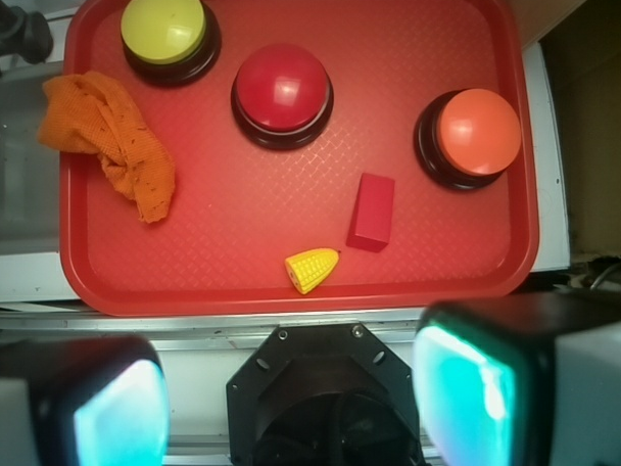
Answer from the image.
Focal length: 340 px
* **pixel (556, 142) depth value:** 323 mm
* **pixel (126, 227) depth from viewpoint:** 285 mm
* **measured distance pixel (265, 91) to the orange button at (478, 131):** 178 mm
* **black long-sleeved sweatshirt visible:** Nope
